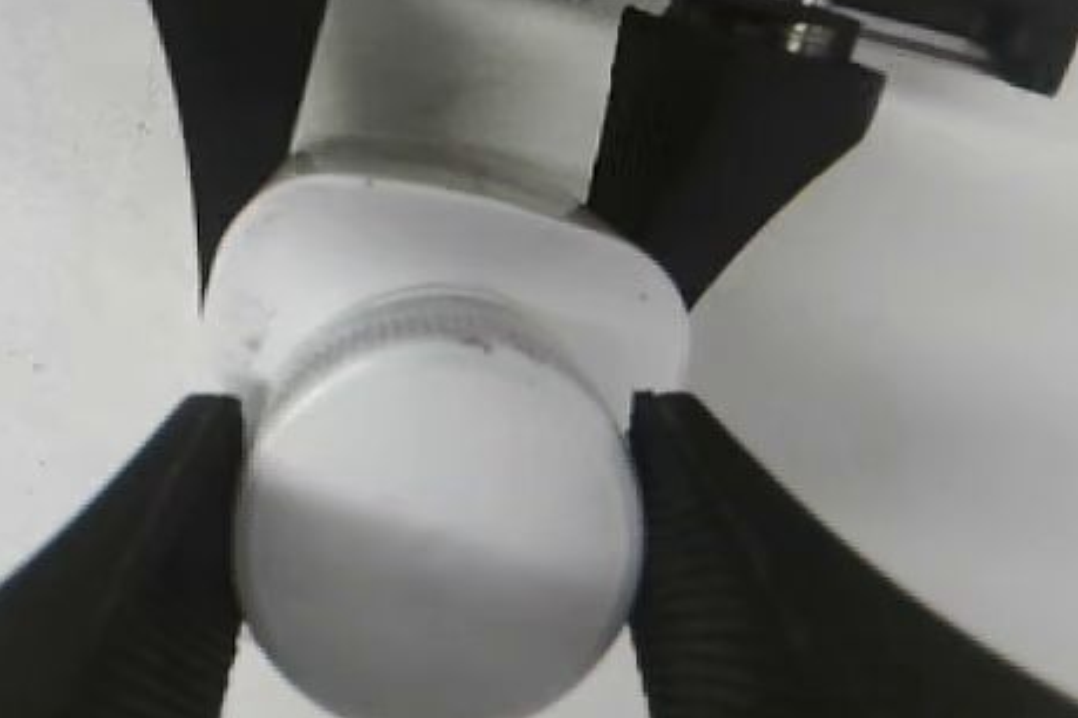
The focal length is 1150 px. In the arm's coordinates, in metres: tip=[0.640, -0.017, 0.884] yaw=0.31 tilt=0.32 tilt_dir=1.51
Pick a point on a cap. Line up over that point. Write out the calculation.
Cap: pixel (438, 536)
Where the gripper would land: (440, 486)
Error right in the picture ≈ -0.003 m
Error up in the picture ≈ 0.003 m
Picture right, in the arm's axes = (cos(yaw), sin(yaw)) = (cos(0.31), sin(0.31)) = (0.952, 0.305)
Picture up, in the arm's axes = (-sin(yaw), cos(yaw)) = (-0.305, 0.952)
Move = error right × picture right + error up × picture up = -0.003 × (0.952, 0.305) + 0.003 × (-0.305, 0.952) = (-0.004, 0.002) m
New position = tip + move = (0.640, -0.017) + (-0.004, 0.002) = (0.636, -0.015) m
Length of the move = √((-0.004)² + 0.002²) = 0.004 m
Already lined up (within 0.02 m)? 0.004 < 0.02, so yes
